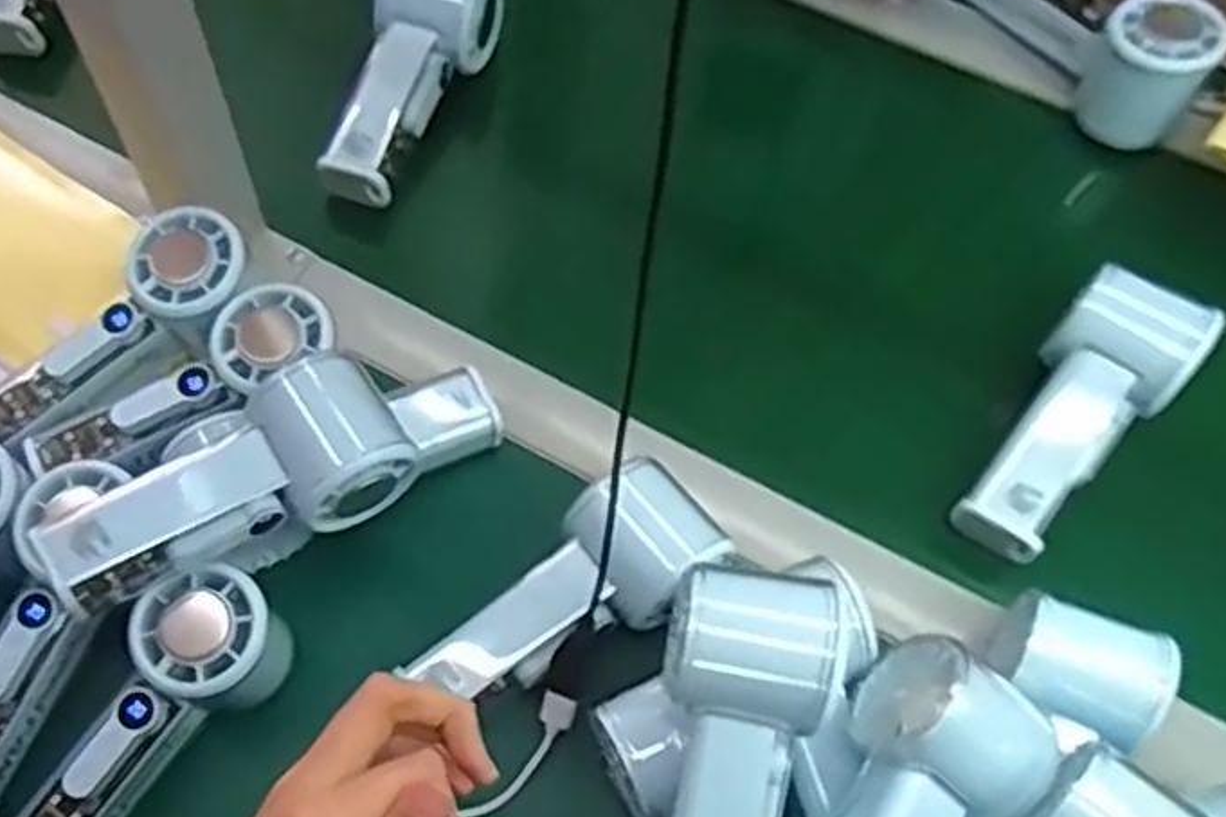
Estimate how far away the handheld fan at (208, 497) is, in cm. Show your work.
Edge pixels: (64, 601), (386, 395)
Physical size ≈ 15.8 cm
Size in pixels = √((386 - 64)² + (601 - 395)²) = 382 px
Focal length ≈ 1080 px
Depth = focal length × physical size / size in pixels = 1080 × 15.8 / 382 = 44.7 cm
